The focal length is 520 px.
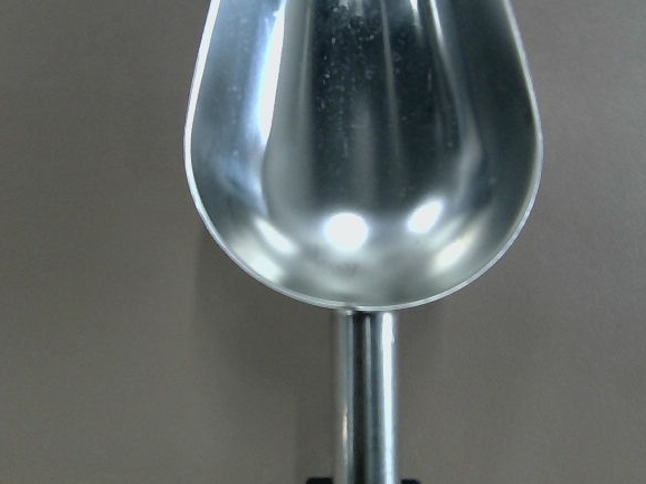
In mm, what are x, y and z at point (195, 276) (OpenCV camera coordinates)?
(-52, 14, 212)

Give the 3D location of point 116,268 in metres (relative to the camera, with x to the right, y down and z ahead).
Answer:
(-0.085, 0.011, 0.213)

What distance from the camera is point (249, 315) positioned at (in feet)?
0.69

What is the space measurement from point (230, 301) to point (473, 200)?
0.367 ft

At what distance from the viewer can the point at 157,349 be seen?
213 millimetres

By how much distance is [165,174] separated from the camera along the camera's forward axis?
0.694 ft

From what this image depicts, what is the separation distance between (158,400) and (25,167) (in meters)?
0.11

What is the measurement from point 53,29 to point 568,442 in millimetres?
268

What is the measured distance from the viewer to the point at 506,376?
207 mm

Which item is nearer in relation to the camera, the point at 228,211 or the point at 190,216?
the point at 228,211

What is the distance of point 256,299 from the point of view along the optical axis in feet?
0.69

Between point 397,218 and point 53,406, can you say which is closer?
point 397,218

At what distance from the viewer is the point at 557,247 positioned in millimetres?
205

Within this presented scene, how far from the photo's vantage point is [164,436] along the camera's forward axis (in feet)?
0.70

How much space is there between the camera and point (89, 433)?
0.702 ft

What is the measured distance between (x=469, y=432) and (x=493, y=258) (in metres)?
0.11

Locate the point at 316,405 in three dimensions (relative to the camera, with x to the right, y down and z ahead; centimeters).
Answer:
(-0.2, 6.6, 21.0)

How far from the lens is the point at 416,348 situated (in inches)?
8.18

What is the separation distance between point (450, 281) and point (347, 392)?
39 millimetres

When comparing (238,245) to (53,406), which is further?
(53,406)

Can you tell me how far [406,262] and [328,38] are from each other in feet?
0.23
